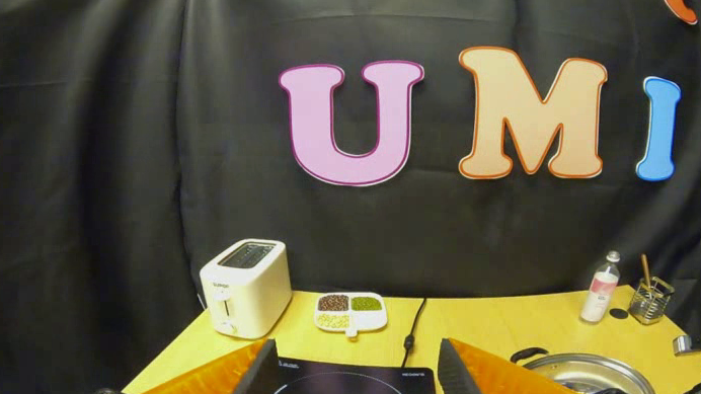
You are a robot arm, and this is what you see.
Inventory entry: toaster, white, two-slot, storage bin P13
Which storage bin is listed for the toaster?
Bin P13
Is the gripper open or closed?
It looks open.
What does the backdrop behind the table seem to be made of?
It seems to be made of dark fabric.
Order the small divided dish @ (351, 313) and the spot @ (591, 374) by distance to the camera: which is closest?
the spot @ (591, 374)
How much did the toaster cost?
Can't tell from the photo.
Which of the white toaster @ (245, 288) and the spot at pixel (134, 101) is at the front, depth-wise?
the white toaster @ (245, 288)
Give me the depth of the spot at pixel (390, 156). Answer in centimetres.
64.7cm
